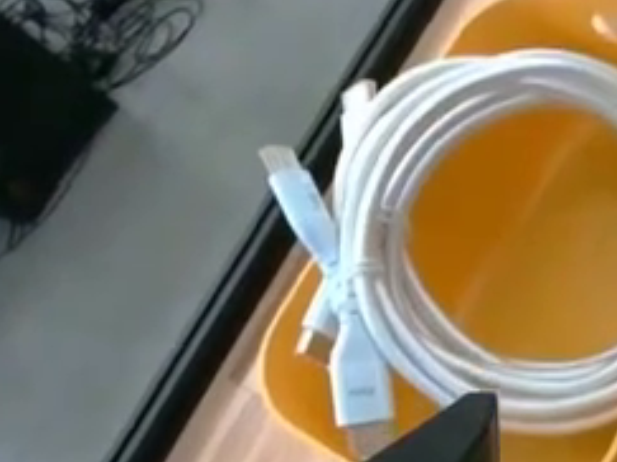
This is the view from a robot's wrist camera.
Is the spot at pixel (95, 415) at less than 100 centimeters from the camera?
No
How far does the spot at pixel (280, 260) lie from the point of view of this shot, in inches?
Roughly 18.8 inches from the viewpoint.
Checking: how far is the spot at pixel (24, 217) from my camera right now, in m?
The spot at pixel (24, 217) sits about 2.554 meters away.
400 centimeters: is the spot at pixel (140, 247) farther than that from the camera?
No
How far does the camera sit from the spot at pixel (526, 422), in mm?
Somewhere near 282 millimeters.
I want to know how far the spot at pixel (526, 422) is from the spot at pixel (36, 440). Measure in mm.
~2001 millimeters
